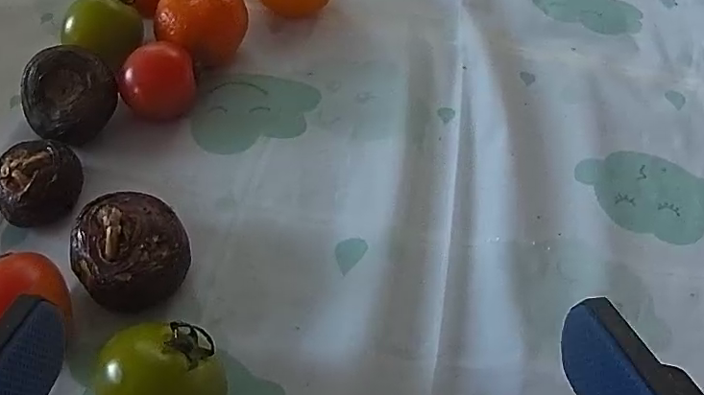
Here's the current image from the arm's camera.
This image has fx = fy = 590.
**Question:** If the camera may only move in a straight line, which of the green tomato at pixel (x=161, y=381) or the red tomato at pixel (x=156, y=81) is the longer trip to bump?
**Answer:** the red tomato

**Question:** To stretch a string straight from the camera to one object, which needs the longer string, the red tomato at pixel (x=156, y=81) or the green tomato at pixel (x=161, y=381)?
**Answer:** the red tomato

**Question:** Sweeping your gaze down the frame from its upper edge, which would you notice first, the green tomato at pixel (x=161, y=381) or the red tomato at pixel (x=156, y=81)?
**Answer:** the red tomato

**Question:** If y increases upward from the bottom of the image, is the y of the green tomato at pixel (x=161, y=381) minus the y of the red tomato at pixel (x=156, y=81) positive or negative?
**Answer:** negative

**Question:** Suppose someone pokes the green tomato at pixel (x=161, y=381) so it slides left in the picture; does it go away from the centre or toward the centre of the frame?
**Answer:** away from the centre

